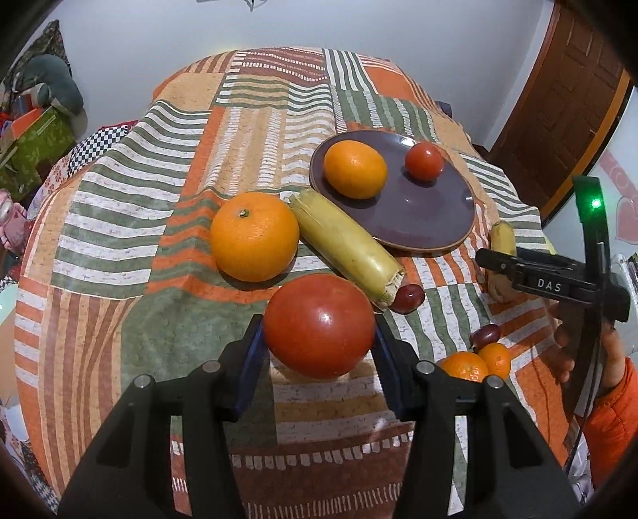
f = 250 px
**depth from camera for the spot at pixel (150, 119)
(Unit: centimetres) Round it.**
22 centimeters

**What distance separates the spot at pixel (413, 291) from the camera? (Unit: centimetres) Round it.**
17 centimeters

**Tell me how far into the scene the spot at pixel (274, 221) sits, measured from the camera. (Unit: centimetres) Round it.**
16 centimeters

